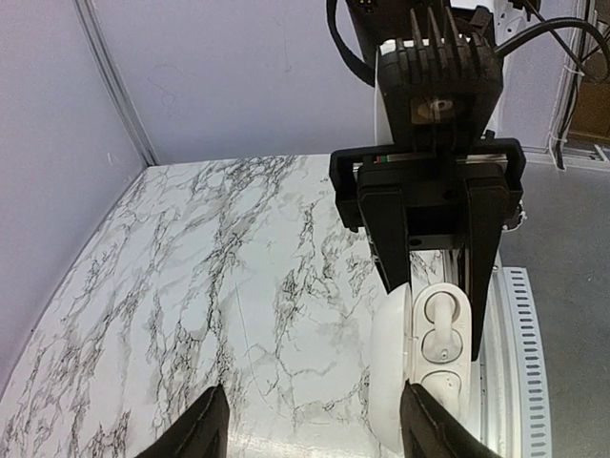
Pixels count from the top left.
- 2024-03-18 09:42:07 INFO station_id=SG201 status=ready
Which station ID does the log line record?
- The log line records the station ID SG201.
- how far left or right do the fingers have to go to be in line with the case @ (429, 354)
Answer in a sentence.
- The arm's lateral step to align the jaws with the case @ (429, 354) is 0.044m to the right.
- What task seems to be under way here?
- A robot gripper appears to be gripping and handling a small white case-like object.
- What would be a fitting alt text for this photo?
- A black robotic gripper holds a small white case-like object over a white marbled surface.
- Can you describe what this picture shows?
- A wrist-camera view shows a black robot gripper grasping a small, rounded white object with recesses, beside a white tabletop with grey marble veining and a plain pale wall.
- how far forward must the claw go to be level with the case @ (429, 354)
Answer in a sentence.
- The case @ (429, 354) lies ahead of the gripper tips, along the gripper axis, by 0.021m.
